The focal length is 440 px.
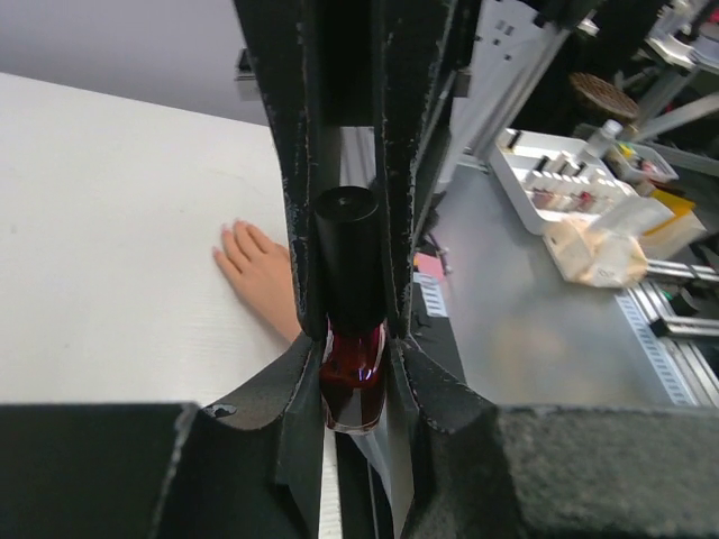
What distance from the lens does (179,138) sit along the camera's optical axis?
63.6 cm

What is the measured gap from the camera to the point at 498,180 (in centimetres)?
83.6

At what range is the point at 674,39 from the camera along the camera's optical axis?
7.167 ft

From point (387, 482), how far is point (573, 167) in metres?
0.677

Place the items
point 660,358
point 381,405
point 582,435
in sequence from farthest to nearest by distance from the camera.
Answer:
point 660,358, point 381,405, point 582,435

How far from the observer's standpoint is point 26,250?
1.505 feet

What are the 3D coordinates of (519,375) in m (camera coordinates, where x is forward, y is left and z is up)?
(0.562, -0.202, -0.127)

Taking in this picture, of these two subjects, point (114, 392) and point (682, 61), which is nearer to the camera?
point (114, 392)

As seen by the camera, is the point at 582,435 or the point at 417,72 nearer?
the point at 582,435

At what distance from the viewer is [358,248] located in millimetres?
97

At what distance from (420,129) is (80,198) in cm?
55.2

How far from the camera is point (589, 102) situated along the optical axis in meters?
1.669

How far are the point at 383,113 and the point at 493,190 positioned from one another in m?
0.761

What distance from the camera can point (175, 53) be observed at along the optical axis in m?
0.665

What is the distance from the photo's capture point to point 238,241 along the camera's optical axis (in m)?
0.539

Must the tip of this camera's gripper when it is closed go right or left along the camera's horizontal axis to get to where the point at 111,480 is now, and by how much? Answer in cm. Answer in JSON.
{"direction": "left", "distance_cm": 1.6}

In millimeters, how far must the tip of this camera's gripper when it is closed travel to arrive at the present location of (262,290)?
354

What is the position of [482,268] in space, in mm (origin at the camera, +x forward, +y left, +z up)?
(668, -183, 11)

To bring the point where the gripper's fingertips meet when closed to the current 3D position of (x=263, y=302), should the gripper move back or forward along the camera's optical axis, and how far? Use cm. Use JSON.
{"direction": "forward", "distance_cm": 33.2}

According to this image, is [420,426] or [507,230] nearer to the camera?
[420,426]

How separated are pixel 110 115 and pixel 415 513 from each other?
716mm

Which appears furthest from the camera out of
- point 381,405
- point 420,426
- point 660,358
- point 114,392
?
point 660,358

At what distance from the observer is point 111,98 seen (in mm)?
645

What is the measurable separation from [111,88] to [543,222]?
729 mm

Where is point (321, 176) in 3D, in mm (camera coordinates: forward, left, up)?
(106, 10, 24)

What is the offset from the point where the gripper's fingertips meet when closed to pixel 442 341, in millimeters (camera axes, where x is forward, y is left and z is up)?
(404, -102, -65)

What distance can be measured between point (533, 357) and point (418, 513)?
0.572 metres
